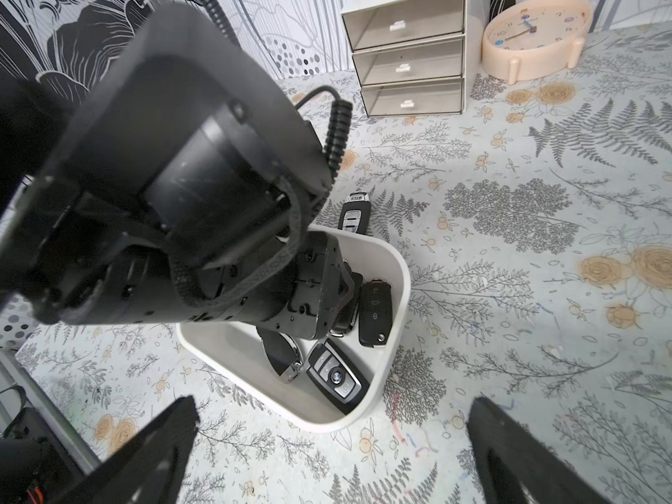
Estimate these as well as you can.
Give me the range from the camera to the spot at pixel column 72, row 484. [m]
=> 0.323 meters.
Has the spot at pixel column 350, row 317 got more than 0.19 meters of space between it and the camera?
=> Yes.
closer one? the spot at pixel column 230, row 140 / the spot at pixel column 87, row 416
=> The spot at pixel column 230, row 140.
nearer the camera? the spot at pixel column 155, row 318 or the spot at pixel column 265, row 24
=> The spot at pixel column 155, row 318.
